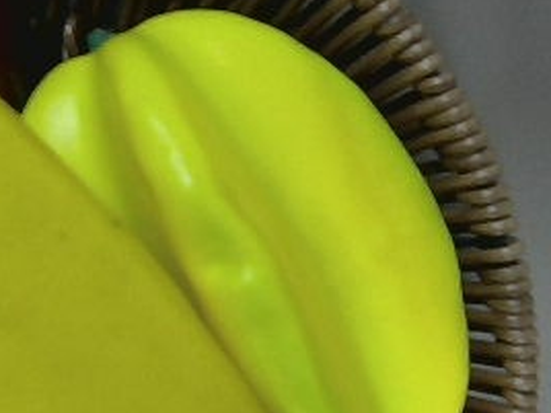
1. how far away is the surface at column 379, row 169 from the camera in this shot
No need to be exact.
17 cm.
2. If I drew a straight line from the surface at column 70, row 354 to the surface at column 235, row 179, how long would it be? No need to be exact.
4 cm.
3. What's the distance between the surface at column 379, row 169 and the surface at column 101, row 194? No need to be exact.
5 cm.
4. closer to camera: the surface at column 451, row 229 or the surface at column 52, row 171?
The surface at column 52, row 171.
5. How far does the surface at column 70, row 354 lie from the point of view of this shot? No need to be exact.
12 cm.
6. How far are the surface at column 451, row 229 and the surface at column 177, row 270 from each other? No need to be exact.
6 cm.
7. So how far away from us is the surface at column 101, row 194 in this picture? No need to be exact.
14 cm.
